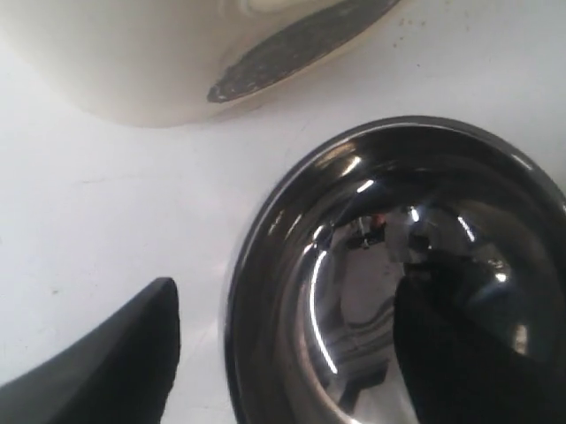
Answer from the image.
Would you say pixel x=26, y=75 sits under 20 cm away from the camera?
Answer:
Yes
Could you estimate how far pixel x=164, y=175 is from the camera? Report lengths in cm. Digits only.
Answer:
17
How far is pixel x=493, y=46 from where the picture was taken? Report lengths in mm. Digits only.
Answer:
220
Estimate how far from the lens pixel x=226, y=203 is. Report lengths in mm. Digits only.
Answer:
170
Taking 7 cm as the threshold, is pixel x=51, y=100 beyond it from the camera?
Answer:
Yes
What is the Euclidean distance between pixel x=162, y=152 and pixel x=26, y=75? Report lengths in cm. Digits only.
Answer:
5
